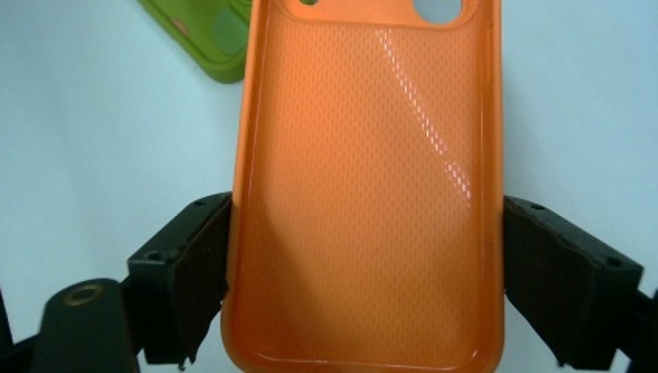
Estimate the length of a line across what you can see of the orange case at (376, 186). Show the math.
Physical span: about 6.8 cm
Edges: (235, 186), (500, 186)
Apparent span = 500 - 235 = 265 px
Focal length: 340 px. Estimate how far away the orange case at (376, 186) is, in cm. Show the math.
Distance = focal length * physical span / apparent span = 340 * 6.8 / 265 = 8.7 cm
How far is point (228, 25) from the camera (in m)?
0.178
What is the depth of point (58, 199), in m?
0.175
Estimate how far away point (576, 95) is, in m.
0.179
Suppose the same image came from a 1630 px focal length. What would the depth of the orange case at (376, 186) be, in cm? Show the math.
Distance = focal length * physical span / apparent span = 1630 * 6.8 / 265 = 41.8 cm
